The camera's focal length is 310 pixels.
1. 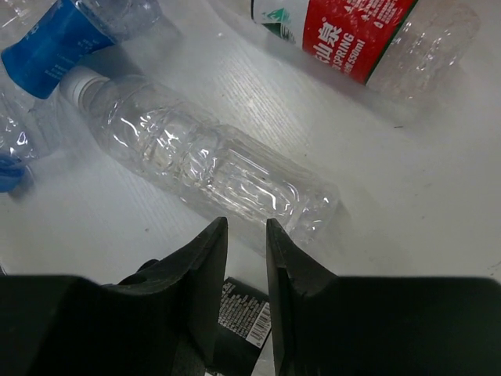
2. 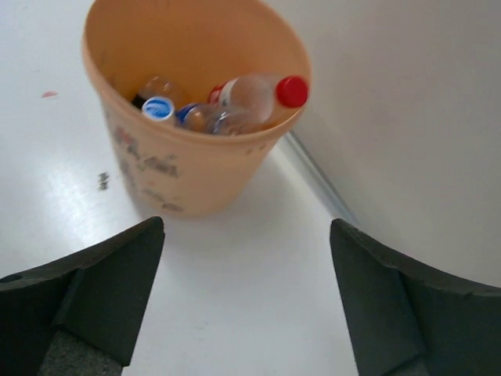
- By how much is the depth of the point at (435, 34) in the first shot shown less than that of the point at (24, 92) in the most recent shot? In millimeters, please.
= 325
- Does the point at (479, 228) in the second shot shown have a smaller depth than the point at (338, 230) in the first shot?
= Nope.
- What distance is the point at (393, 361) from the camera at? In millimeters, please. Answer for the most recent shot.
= 80
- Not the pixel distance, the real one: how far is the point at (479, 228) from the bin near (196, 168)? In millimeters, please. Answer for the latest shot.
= 380
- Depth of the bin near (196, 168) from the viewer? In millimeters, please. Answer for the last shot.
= 316
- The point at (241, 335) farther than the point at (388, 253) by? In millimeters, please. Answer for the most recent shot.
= 332
